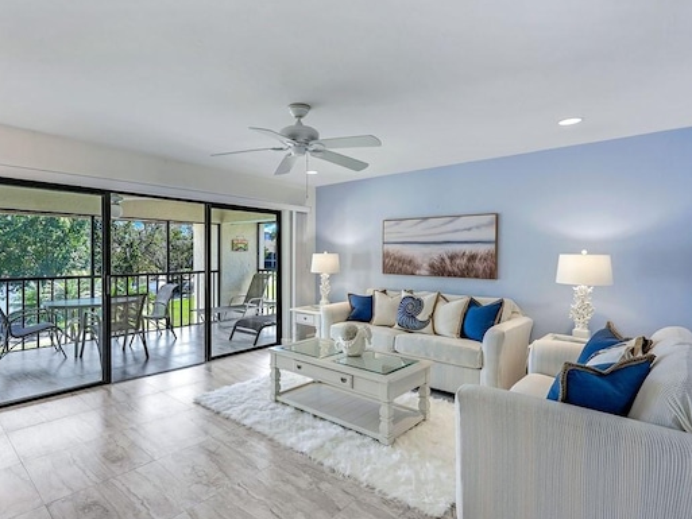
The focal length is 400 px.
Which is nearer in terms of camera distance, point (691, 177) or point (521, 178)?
point (691, 177)

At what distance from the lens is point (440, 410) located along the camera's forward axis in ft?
11.2

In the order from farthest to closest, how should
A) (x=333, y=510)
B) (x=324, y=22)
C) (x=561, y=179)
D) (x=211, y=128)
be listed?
(x=561, y=179), (x=211, y=128), (x=333, y=510), (x=324, y=22)

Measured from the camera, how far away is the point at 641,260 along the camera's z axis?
3.57m

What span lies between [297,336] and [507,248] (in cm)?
305

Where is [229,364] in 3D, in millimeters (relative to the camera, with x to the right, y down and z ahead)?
(-1382, 1240, 4635)

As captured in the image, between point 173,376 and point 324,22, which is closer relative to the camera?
point 324,22

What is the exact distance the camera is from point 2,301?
3.65m

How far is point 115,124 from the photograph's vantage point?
118 inches

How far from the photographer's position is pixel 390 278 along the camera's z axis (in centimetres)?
516

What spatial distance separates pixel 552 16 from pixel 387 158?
8.31ft

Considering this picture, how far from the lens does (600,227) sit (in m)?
3.75

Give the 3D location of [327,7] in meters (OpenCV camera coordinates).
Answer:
(-0.08, -1.05, 1.62)

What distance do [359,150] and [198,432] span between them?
286 cm

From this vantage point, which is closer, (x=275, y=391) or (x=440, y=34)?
(x=440, y=34)

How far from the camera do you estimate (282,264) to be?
5.75 meters

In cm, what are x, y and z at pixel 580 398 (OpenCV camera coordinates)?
(100, 59, 178)

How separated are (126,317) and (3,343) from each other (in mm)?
1138

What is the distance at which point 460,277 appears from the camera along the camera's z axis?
4.55 meters

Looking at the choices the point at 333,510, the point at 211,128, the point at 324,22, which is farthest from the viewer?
the point at 211,128

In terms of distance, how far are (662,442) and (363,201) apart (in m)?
4.24

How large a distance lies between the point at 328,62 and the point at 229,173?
2966 millimetres

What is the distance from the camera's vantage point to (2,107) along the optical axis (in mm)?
2590
